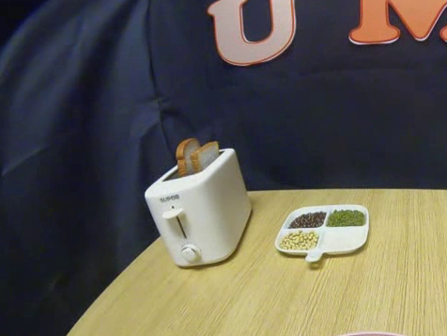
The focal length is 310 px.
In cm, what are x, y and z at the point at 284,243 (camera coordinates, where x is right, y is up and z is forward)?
(10.0, -14.3, 49.3)

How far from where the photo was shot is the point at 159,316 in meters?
0.425

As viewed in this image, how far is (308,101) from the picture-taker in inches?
30.30

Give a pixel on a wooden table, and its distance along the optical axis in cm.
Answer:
[417, 291], 29.8 cm

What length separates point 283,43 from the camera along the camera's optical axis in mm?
758

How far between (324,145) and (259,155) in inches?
8.13

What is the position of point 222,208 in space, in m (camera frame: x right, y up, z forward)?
(-0.002, -0.075, 0.511)

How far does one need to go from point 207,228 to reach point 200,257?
0.210ft

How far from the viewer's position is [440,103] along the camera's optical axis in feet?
1.869

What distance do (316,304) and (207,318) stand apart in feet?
0.519

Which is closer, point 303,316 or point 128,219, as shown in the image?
point 303,316

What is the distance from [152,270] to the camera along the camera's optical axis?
22.49 inches

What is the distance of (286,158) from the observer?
86.3cm

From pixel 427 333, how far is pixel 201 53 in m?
0.980

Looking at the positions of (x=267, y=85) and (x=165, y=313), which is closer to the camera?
(x=165, y=313)

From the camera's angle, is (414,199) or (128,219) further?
(128,219)

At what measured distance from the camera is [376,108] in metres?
0.667

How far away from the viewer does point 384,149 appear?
68.5 cm
